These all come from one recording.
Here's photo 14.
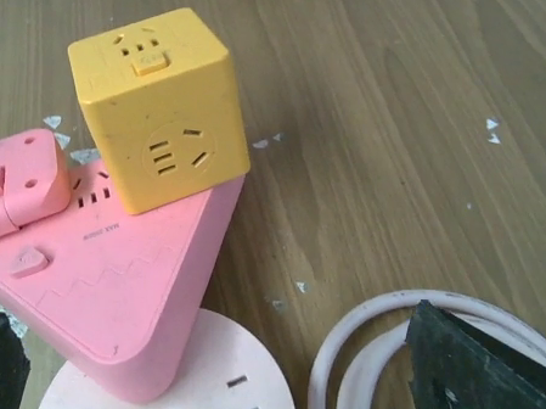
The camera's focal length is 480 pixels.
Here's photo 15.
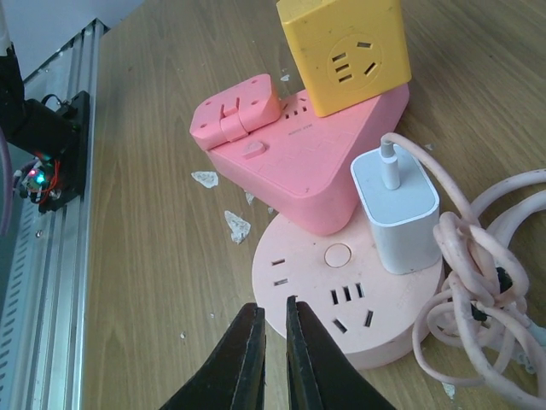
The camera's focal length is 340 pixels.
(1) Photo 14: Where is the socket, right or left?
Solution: left
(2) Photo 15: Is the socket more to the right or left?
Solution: right
